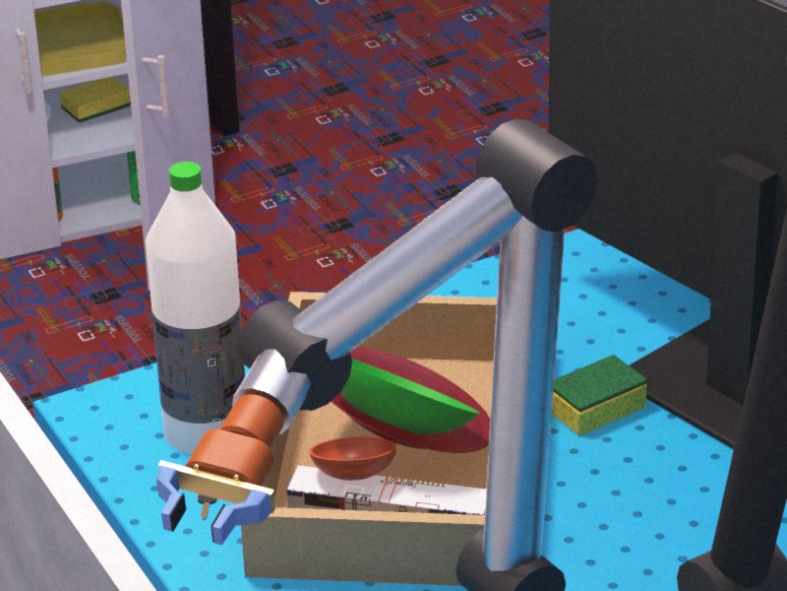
Quick one: depth of the bowl at (403, 401)? A rough figure will do. Don't use digits.
Two hundred thirty-nine centimetres

In terms of distance to the camera, which is greater: the sponge at (598, 394) or pixel (536, 403)?
The sponge at (598, 394)

the bottle at (194, 310) further than 100 centimetres from cam
Answer yes or no.
Yes

